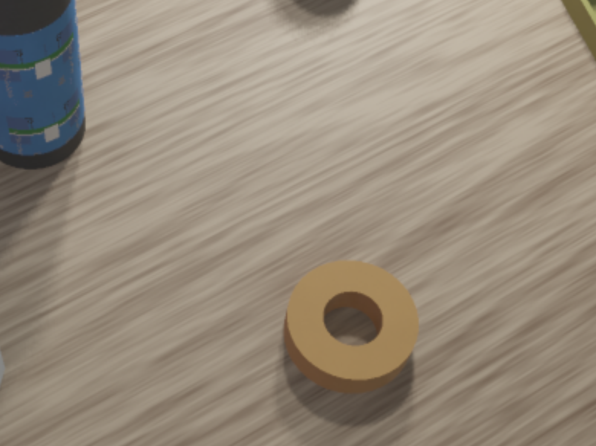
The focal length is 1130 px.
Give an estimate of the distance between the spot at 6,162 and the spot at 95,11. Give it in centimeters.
12.5 cm

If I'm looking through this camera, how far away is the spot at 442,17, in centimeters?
That's 73.9 cm.

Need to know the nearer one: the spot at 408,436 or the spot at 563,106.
Looks like the spot at 408,436.

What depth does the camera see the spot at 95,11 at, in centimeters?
Looks like 71.1 cm.

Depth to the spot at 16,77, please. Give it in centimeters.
Roughly 57.4 cm from the viewpoint.

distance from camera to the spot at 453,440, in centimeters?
59.2 cm, roughly.

